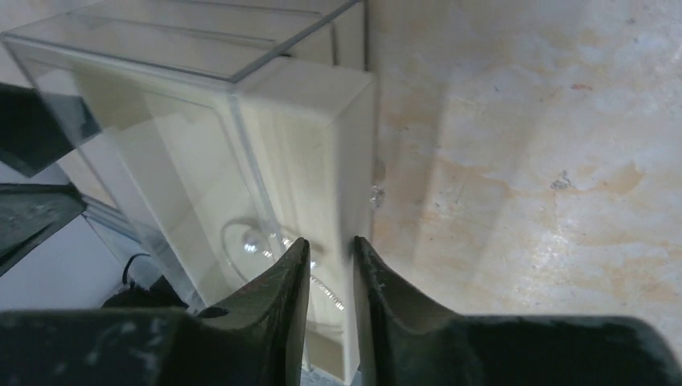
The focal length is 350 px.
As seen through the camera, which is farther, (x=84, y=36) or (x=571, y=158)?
(x=571, y=158)

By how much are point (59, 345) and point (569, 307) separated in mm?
291

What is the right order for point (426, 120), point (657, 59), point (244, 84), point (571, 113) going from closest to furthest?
point (244, 84), point (657, 59), point (571, 113), point (426, 120)

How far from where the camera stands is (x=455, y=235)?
9.83 inches

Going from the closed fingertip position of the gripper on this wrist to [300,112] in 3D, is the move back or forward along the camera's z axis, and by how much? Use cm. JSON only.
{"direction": "back", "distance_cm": 4.6}

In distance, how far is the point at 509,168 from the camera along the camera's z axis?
0.644ft

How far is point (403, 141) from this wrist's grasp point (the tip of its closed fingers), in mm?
97

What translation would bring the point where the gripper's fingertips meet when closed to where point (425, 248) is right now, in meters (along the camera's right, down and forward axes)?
(0.071, 0.022, 0.125)

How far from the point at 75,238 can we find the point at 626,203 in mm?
843

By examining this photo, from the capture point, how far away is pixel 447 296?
0.302 m

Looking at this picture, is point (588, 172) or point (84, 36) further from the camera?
point (588, 172)

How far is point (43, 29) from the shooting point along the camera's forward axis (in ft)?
0.537

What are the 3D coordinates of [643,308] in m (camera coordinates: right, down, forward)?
(0.189, 0.071, 0.215)

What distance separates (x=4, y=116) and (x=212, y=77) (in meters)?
0.169

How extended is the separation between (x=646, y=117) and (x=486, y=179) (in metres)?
0.078

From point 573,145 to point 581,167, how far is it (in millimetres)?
14

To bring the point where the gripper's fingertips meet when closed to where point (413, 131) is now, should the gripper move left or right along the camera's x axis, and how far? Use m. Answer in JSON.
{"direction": "right", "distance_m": 0.048}

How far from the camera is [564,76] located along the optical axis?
6.09 inches

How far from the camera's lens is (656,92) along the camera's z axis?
5.63 inches

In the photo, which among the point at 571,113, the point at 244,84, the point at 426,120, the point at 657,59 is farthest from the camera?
the point at 426,120

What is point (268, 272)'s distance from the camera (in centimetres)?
10.2

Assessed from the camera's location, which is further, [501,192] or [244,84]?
[501,192]

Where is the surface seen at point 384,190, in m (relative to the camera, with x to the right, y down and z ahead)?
(0.032, -0.003, 0.253)

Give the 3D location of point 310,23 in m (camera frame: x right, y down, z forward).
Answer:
(-0.014, -0.075, 0.152)

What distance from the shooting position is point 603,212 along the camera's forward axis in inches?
7.36

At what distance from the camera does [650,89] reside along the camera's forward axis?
0.144 m

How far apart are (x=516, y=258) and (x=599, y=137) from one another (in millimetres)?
101
